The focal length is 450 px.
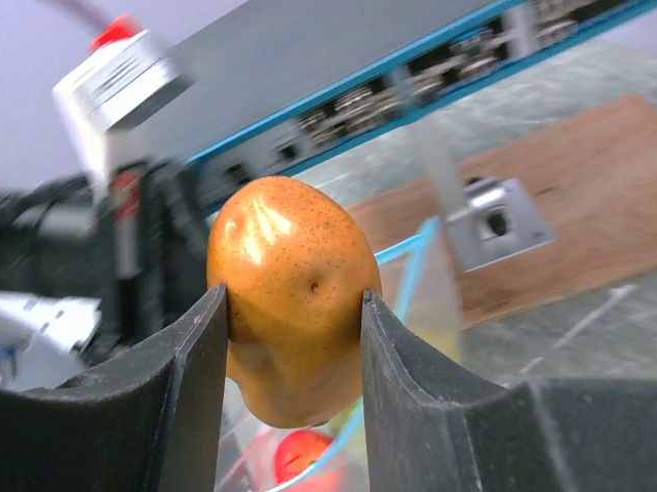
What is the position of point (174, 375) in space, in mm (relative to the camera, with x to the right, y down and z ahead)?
(-29, 25, 83)

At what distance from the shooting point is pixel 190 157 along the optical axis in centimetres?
27.2

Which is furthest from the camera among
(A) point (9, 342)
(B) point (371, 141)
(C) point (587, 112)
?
(A) point (9, 342)

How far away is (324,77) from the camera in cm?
25.8

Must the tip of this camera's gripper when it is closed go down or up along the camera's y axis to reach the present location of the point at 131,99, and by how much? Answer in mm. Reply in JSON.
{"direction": "up", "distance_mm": 82}

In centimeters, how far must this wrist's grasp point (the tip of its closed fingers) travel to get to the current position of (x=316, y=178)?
56.5

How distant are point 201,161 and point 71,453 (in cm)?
23.8

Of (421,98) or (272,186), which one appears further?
(421,98)

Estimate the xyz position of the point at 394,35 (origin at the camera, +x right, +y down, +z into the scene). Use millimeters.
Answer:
(37, -120, 252)

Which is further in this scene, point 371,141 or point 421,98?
point 371,141

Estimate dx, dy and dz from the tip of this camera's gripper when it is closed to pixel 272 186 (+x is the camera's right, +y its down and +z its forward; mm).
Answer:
(-9, -38, 2)

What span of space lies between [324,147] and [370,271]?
14.2 cm

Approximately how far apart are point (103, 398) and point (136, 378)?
0.018m

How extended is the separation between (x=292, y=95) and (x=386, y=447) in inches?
8.44

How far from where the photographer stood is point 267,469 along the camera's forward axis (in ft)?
1.572

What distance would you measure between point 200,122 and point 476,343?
0.347 metres

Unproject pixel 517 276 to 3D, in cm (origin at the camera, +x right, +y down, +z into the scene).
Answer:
(20.0, 3.2, 47.7)

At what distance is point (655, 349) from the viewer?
1.323 feet

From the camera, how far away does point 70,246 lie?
0.215m

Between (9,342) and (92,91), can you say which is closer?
(92,91)

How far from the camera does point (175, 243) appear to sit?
0.749ft

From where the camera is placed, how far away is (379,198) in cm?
61.2

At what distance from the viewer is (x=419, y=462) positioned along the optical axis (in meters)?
0.067

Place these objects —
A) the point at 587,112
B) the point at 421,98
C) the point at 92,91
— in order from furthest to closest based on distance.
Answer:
the point at 587,112, the point at 421,98, the point at 92,91

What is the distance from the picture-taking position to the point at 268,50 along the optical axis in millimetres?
337

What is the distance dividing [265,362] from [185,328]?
42 mm

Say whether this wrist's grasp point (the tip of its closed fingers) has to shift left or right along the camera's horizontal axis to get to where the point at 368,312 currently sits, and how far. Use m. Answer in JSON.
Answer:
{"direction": "right", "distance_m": 0.021}
